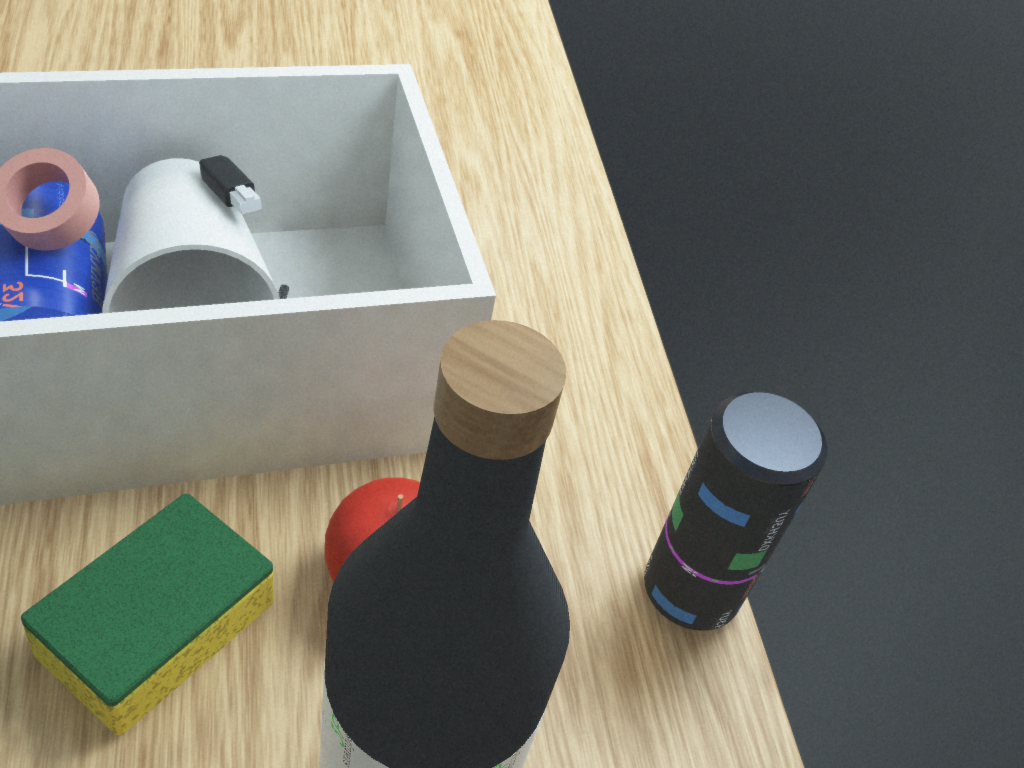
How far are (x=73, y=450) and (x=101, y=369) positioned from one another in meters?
0.06

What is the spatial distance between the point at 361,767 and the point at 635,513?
28.8cm

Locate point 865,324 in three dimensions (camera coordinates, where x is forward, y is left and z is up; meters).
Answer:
(2.086, -0.666, 0.112)

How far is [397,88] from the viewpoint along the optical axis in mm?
663

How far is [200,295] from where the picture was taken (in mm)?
652

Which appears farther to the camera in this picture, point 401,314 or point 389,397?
point 389,397

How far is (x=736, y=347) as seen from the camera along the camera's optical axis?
1991 mm

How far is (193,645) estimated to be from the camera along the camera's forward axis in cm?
49.7

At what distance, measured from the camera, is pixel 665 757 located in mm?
524

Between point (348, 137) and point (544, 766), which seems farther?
point (348, 137)

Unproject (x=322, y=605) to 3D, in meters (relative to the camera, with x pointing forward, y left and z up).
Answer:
(0.550, 0.094, -0.110)

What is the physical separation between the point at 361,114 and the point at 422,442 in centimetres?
20.8

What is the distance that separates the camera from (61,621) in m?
0.48

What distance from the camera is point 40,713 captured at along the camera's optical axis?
19.40 inches

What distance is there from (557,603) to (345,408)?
265 mm

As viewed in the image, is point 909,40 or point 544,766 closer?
point 544,766

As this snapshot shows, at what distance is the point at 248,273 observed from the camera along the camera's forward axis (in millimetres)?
637
